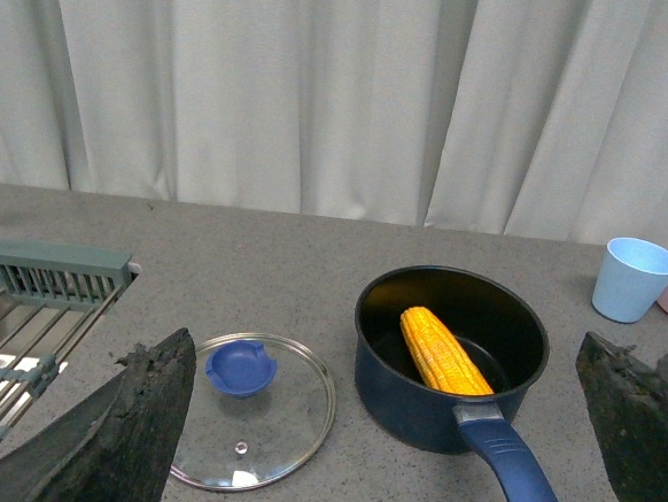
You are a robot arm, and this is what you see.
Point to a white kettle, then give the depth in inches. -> I can't answer that: there isn't a white kettle in the photo.
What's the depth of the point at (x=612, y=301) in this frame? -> 21.4 inches
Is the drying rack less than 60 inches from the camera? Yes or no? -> yes
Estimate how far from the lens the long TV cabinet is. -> There isn't a long TV cabinet in this view.
